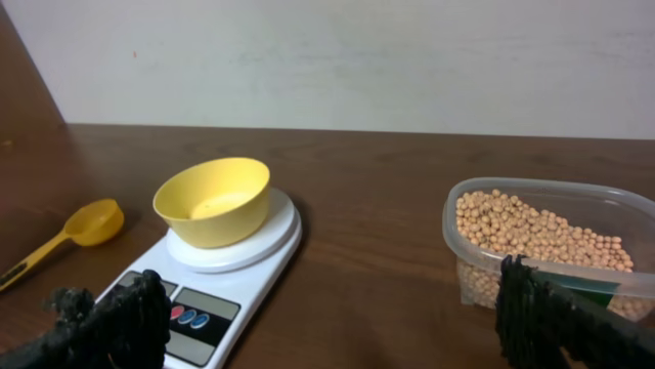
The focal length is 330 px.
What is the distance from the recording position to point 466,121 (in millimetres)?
557

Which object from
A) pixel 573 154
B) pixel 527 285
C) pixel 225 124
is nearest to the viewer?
pixel 527 285

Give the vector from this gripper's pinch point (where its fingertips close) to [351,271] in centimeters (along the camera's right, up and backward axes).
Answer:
(2.7, -5.3, -23.5)

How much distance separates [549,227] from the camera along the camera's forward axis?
0.901ft

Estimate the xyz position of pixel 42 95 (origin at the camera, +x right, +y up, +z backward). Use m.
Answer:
(-0.748, 0.230, -0.872)

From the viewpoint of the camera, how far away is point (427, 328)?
26.7cm

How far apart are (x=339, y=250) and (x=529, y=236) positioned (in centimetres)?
17.8

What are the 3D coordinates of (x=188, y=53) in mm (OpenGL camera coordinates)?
(-276, 262, -671)

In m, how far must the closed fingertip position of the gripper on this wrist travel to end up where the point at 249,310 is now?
0.209

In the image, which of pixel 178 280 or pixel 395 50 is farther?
pixel 395 50

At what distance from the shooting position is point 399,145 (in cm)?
55.7

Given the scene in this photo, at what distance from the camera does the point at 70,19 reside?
0.732 meters

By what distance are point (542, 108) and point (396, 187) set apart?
10.79 inches

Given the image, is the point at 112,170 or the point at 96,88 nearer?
the point at 112,170

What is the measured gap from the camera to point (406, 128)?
0.598 m

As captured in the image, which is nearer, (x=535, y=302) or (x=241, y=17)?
(x=535, y=302)

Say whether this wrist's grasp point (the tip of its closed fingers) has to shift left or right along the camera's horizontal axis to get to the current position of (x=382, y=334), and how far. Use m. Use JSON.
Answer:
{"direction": "right", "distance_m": 0.047}

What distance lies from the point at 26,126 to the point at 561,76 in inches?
45.93

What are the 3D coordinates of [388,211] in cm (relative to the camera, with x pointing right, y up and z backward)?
(7.8, -3.5, -40.5)

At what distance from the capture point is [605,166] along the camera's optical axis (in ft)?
1.414

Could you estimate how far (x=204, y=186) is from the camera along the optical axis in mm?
378

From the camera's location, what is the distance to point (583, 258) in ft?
0.808

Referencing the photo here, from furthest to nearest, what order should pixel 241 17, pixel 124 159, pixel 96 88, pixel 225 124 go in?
1. pixel 96 88
2. pixel 225 124
3. pixel 124 159
4. pixel 241 17

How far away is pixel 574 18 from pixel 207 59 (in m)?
0.614

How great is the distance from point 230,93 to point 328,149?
26.0 centimetres

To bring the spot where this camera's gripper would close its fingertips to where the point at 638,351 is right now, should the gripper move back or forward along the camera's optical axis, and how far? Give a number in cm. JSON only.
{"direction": "back", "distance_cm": 3.8}

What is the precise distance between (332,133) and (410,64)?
0.615 ft
